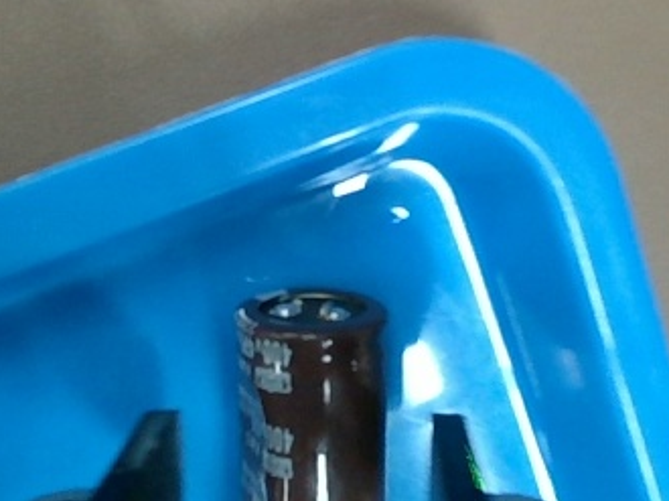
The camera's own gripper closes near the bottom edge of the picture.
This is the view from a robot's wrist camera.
Query: distance gripper fingertips→the brown cylindrical electrolytic capacitor? Use a full sentence.
Result: The brown cylindrical electrolytic capacitor sits 1.1 in from the gripper's fingertips.
Query: which direction should the robot hand go, and how much, to face the shallow bright-blue plastic tray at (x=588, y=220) straight on
Use a full sentence.
Result: The end effector points straight at the shallow bright-blue plastic tray after shifting 2.1 in to the right and 2.3 in up.
Query: Give me the depth of the shallow bright-blue plastic tray. Use a full sentence.
Result: From where the picture was taken, the shallow bright-blue plastic tray is about 5.5 in away.
